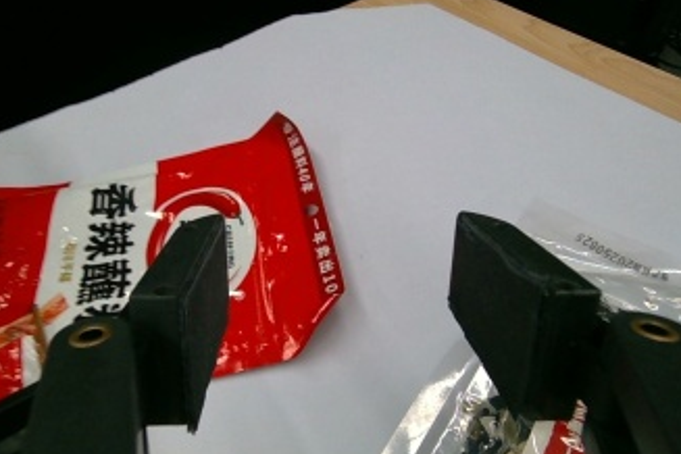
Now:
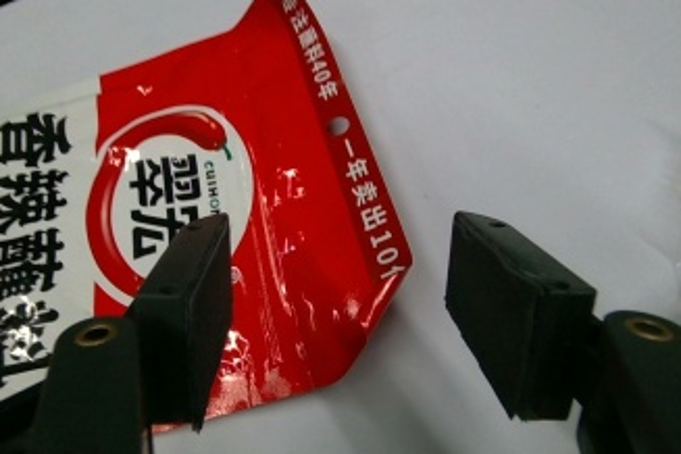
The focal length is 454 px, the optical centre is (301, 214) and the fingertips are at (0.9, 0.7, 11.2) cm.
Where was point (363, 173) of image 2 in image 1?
[323, 240]
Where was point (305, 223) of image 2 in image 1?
[285, 267]
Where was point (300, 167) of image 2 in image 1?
[286, 233]
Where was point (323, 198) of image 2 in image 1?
[298, 253]
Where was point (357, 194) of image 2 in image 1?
[318, 252]
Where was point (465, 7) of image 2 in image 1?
[401, 138]
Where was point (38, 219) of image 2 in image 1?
[115, 253]
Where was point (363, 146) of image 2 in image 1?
[324, 223]
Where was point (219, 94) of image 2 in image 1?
[237, 182]
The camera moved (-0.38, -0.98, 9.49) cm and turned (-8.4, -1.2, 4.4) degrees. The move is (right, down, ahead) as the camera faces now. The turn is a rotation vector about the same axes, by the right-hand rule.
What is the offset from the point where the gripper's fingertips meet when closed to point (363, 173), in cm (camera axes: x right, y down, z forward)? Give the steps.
Match in image 1: (323, 240)
Lens distortion: small
With the camera's turn undone = (323, 240) rotated by (8.4, 1.2, -4.4) degrees = (332, 171)
Shift in x = 332 - 363 = -31 px
Pixels from centre = 332 - 301 = 31 px
Depth = (focal length · move right - pixels from centre · move ahead) / shift = (454 · (-0.38) - 31 · 9.49) / (-31) = (-172.52 - 294.19) / (-31) = -466.71 / (-31) = 15.1 cm
Right of the camera = (x - centre x) · depth / focal length = (363 - 301) · 15.1 / 454 = 2.1 cm
Down from the camera = (y - centre y) · depth / focal length = (173 - 214) · 15.1 / 454 = -1.4 cm
From the fingertips = (right, down, depth) - fingertips = (2.1, -1.4, 15.1) - (0.9, 0.7, 11.2) = (1.2, -2.1, 3.9) cm
Between the fingers? no
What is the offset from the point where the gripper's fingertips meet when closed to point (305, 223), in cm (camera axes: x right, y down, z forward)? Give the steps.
Match in image 1: (285, 267)
Lens distortion: small
With the camera's turn undone = (285, 267) rotated by (8.4, 1.2, -4.4) degrees = (296, 201)
Shift in y = 201 - 223 = -22 px
Pixels from centre = 201 - 214 = -13 px
Depth = (focal length · move down - pixels from centre · move ahead) / shift = (454 · (-0.98) - (-13) · 9.49) / (-22) = (-444.92 - (-123.37)) / (-22) = -321.55 / (-22) = 14.6 cm
Right of the camera = (x - centre x) · depth / focal length = (305 - 301) · 14.6 / 454 = 0.1 cm
Down from the camera = (y - centre y) · depth / focal length = (223 - 214) · 14.6 / 454 = 0.3 cm
From the fingertips = (right, down, depth) - fingertips = (0.1, 0.3, 14.6) - (0.9, 0.7, 11.2) = (-0.8, -0.4, 3.4) cm
Between the fingers? no
